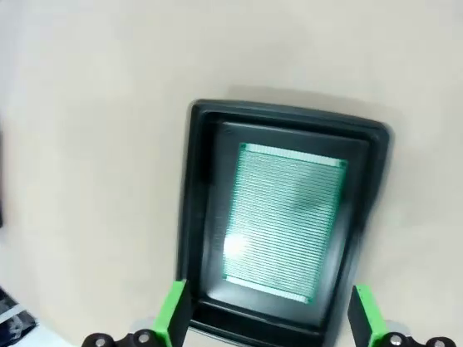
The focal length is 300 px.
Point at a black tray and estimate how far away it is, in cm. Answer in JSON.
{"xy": [243, 315], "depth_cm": 25.3}
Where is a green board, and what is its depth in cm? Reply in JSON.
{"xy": [287, 191], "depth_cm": 22.4}
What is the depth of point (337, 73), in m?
0.194
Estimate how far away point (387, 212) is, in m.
0.207
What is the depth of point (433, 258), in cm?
20.4
